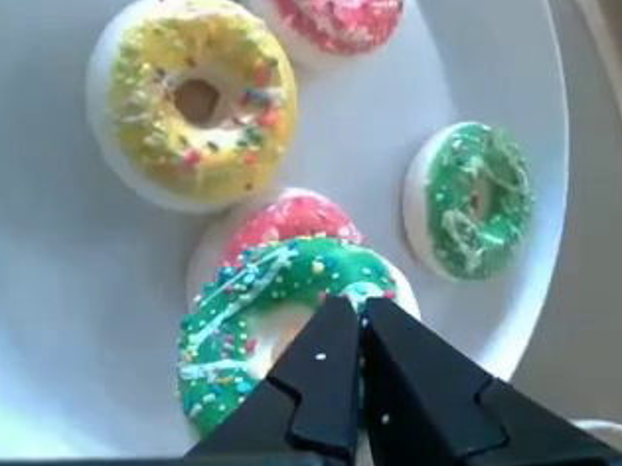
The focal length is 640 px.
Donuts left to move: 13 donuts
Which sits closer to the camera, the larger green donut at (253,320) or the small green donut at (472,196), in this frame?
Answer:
The larger green donut.
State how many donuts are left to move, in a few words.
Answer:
13 donuts
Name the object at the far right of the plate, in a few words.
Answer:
a small green donut
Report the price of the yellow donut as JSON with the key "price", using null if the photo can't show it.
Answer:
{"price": null}
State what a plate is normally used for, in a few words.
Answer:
holding or serving food
